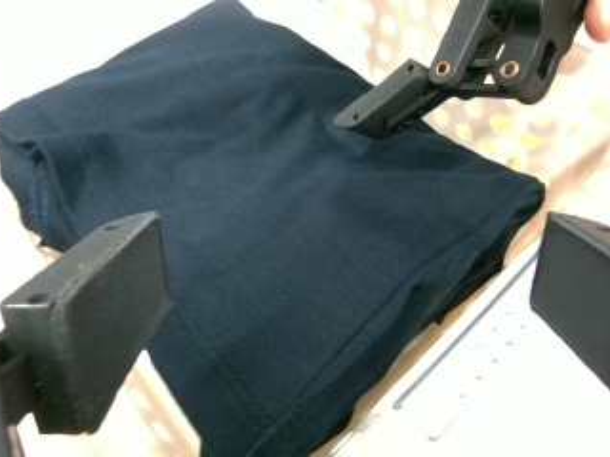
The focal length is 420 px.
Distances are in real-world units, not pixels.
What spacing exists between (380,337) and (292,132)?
4.27 inches

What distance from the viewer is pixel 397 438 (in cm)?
9.2

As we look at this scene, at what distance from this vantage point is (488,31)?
0.130m

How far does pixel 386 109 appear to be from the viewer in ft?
0.512

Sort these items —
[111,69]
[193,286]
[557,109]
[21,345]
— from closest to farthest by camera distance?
[21,345], [193,286], [557,109], [111,69]

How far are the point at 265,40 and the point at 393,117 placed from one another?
9.5cm

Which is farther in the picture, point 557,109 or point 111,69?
point 111,69

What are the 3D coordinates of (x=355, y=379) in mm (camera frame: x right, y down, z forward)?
(15, 44, 120)

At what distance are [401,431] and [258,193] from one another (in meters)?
0.096

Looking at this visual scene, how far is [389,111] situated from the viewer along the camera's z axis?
15.7 cm

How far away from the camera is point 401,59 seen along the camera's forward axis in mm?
218

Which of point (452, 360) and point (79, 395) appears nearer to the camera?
point (79, 395)

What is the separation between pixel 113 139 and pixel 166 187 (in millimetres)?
39

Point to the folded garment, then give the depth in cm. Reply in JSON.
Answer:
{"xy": [292, 219], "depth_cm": 14.4}

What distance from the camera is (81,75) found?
21.8cm

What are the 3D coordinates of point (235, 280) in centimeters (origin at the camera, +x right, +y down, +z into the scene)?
(-2.2, 1.6, 12.9)

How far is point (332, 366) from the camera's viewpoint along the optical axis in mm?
113

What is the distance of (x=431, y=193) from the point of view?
155 mm
